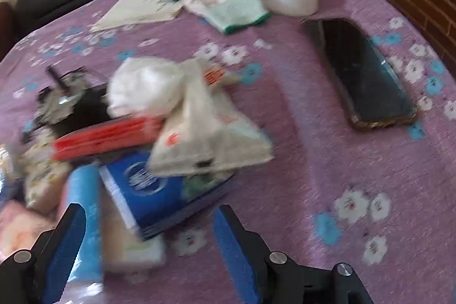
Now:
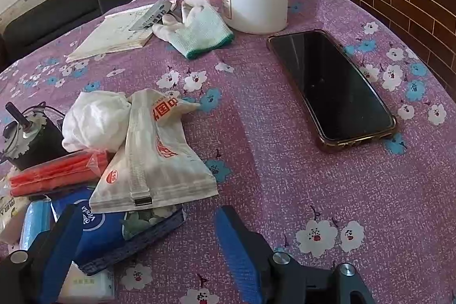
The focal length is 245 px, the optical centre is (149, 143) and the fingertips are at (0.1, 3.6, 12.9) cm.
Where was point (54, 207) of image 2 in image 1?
[102, 172]
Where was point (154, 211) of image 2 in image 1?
[214, 174]
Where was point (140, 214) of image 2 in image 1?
[200, 177]
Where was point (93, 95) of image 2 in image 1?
[141, 61]
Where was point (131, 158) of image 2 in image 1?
[194, 122]
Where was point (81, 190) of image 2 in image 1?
[134, 154]
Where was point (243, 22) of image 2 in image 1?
[277, 3]
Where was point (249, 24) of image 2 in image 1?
[283, 5]
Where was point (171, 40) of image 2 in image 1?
[207, 14]
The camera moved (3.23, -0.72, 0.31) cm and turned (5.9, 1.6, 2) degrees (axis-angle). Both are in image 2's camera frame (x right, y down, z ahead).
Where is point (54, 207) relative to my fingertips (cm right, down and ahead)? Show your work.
Same point in image 1: (102, 172)
Lens distortion: too large to triangulate
Depth ≈ 15.1 cm
Right of the camera ≈ -6.3 cm
Down from the camera ≈ 4.3 cm
From the fingertips = (right, down, depth) - fingertips = (-6.3, 4.3, 15.1) - (0.1, 3.6, 12.9) = (-6.4, 0.7, 2.2) cm
If I closed now, would that point be between the fingertips? no
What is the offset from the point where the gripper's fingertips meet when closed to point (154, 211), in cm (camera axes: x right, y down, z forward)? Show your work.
Same point in image 1: (214, 174)
Lens distortion: small
Corrected for the turn = (214, 174) rotated by (-5.9, -1.6, -2) degrees = (209, 198)
Parallax in x = 209 - 154 = 55 px
Pixels from centre = 209 - 149 = 60 px
Depth = (focal length · move right - pixels from centre · move ahead) / parallax = (245 · 3.23 - 60 · 0.31) / 55 = (791.35 - 18.6) / 55 = 772.75 / 55 = 14.1 cm
Right of the camera = (x - centre x) · depth / focal length = (154 - 149) · 14.1 / 245 = 0.3 cm
Down from the camera = (y - centre y) · depth / focal length = (211 - 143) · 14.1 / 245 = 3.9 cm
From the fingertips = (right, down, depth) - fingertips = (0.3, 3.9, 14.1) - (0.1, 3.6, 12.9) = (0.2, 0.3, 1.2) cm
If I closed now, would that point be between the fingertips? maybe
